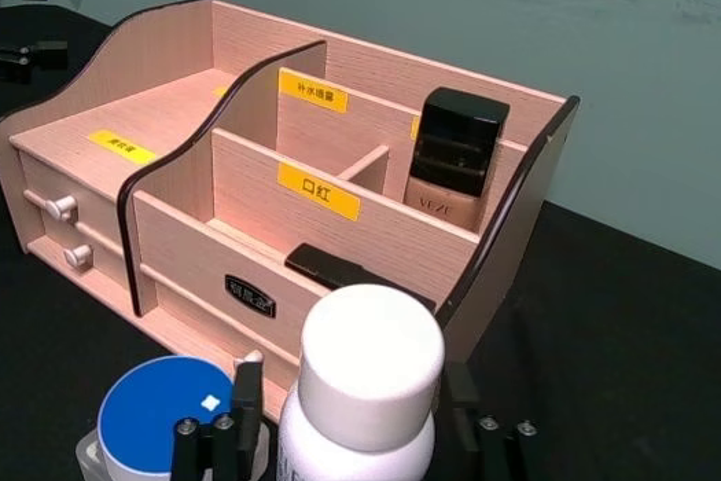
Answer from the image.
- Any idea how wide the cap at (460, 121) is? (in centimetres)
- 3.5 centimetres or so.
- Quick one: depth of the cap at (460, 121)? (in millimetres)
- That's 245 millimetres.
